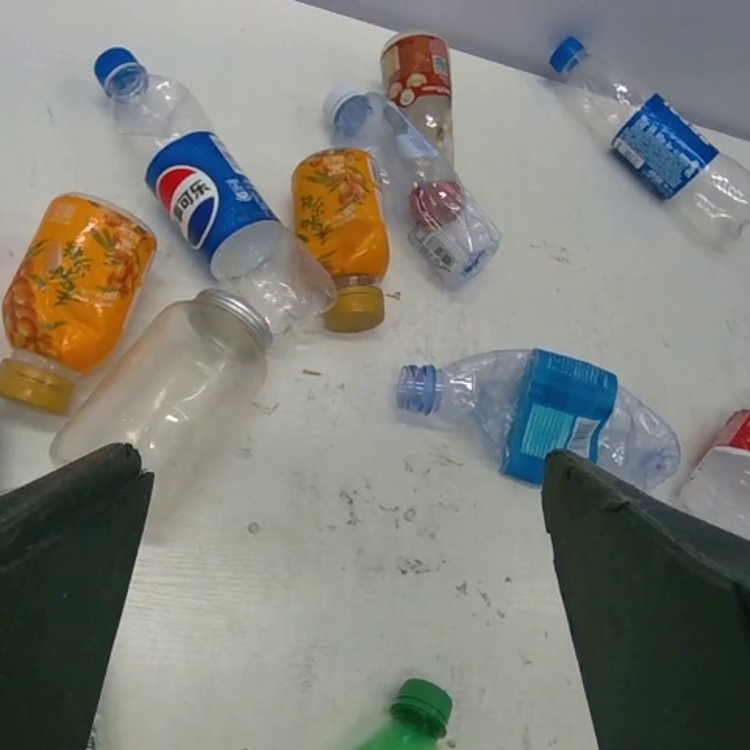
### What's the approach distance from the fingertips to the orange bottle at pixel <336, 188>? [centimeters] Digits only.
30.1

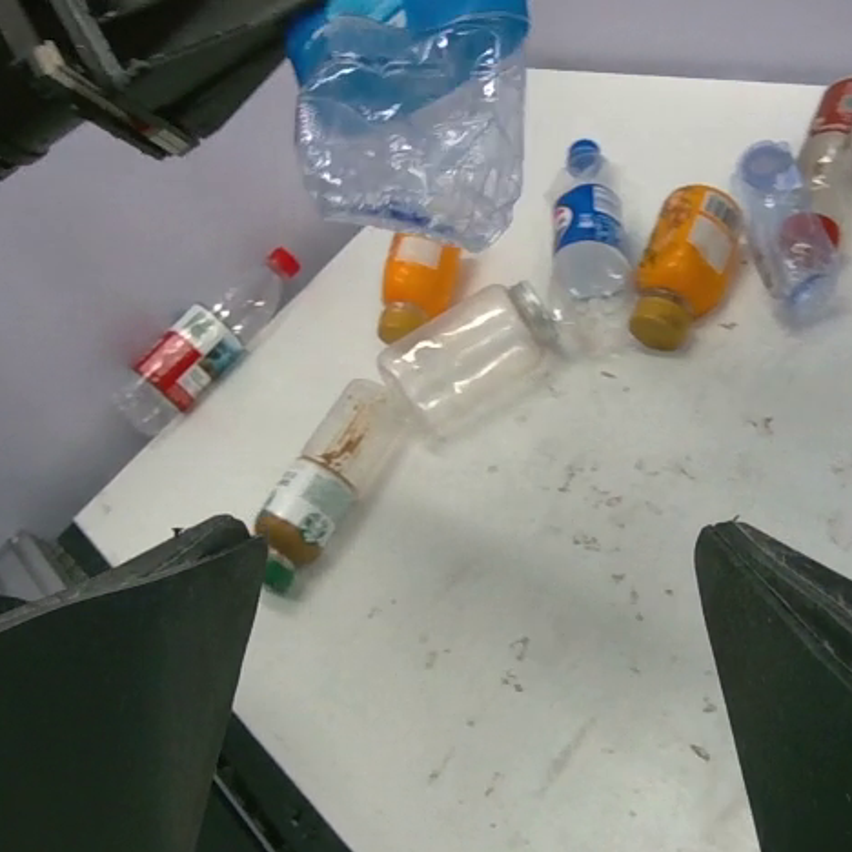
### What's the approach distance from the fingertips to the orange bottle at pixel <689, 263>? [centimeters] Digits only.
36.5

